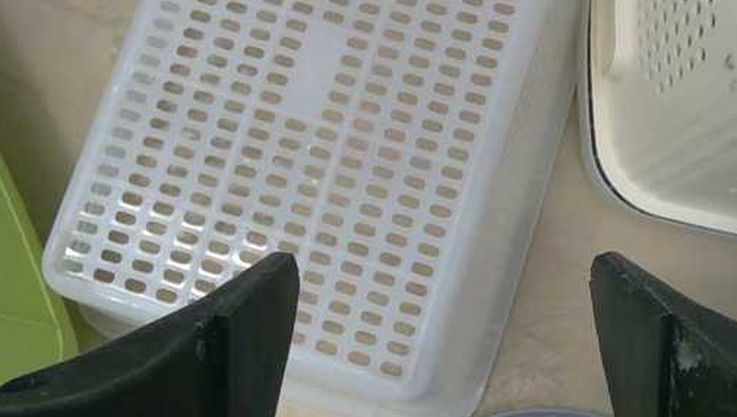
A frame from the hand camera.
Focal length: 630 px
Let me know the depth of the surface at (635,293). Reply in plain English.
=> Depth: 11.2 centimetres.
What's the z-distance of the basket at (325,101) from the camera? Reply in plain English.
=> 30.9 centimetres, roughly.
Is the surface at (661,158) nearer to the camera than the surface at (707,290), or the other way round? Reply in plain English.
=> It looks like the surface at (661,158) is nearer.
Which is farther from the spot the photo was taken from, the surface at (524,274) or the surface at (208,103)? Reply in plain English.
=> the surface at (524,274)
